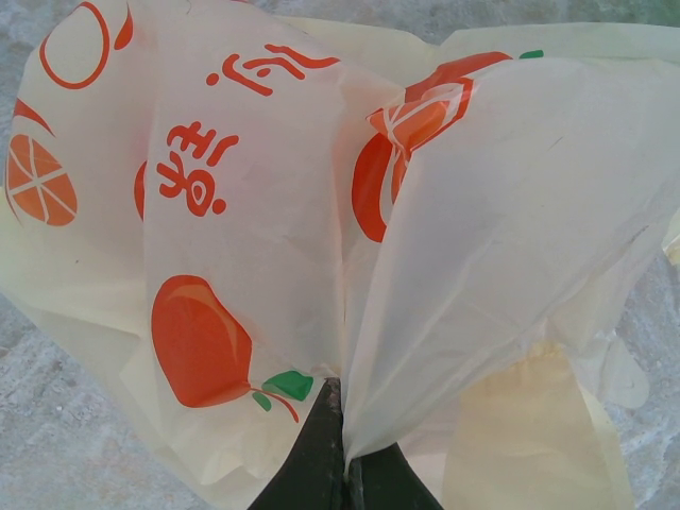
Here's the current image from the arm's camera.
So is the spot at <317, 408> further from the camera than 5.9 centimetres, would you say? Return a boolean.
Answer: True
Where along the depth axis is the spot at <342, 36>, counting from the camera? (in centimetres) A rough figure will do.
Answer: 25 centimetres.
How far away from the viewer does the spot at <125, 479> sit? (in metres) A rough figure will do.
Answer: 0.25 metres.
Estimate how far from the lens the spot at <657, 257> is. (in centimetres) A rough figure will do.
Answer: 26 centimetres.
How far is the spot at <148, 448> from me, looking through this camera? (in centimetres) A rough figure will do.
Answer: 26 centimetres.
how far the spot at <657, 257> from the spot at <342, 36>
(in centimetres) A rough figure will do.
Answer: 24 centimetres.
